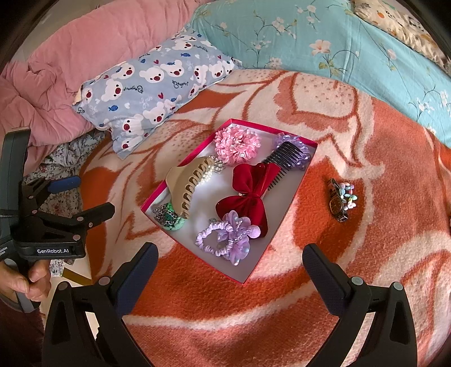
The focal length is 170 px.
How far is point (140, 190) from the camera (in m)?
0.328
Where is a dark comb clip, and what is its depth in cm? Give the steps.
Location: (287, 154)
Endpoints: (269, 154), (286, 172)
Size in the image = √((286 − 269)² + (172 − 154)²) = 25 px
Real size ≈ 4.4 cm
Depth = focal length × real size / size in the image = 170 × 4.4 / 25 = 29.9 cm
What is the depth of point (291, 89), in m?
0.432
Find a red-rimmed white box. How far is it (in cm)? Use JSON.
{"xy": [278, 200], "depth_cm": 27.0}
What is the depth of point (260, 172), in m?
0.271
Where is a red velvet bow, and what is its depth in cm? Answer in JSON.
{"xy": [251, 181], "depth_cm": 27.3}
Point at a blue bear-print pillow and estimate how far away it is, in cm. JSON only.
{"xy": [134, 97], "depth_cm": 37.9}
